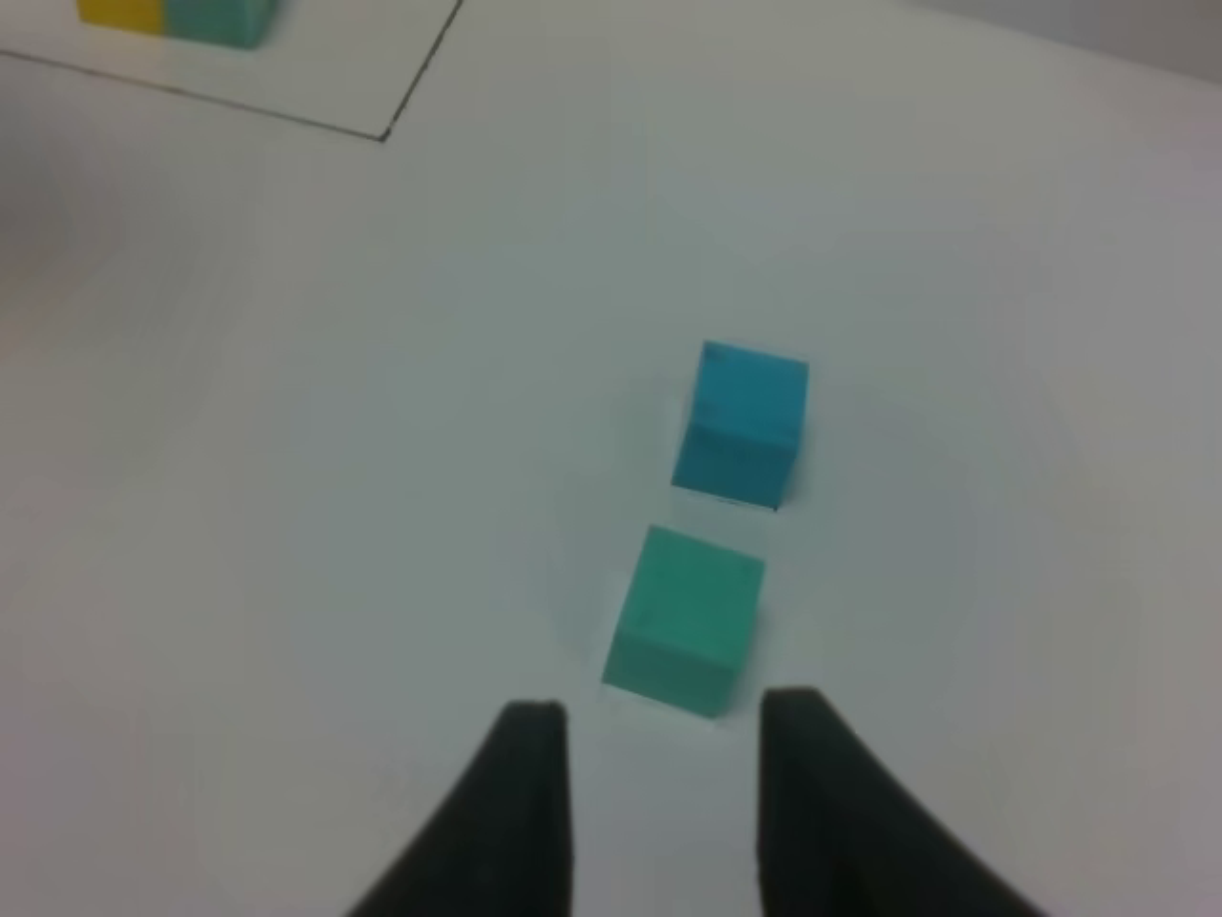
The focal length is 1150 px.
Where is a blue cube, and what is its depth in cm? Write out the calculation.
Pixel: (749, 409)
Edge pixels: (728, 497), (761, 353)
Size in the image = √((761 − 728)² + (497 − 353)²) = 148 px
Actual size ≈ 5.5 cm
Depth = focal length × actual size ÷ size in the image = 1150 × 5.5 ÷ 148 = 42.7 cm
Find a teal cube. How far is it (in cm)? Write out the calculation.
Pixel: (680, 648)
Edge pixels: (662, 700), (712, 546)
Size in the image = √((712 − 662)² + (700 − 546)²) = 162 px
Actual size ≈ 5.2 cm
Depth = focal length × actual size ÷ size in the image = 1150 × 5.2 ÷ 162 = 36.9 cm
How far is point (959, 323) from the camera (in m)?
0.509
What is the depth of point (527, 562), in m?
0.405
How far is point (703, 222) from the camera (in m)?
0.530
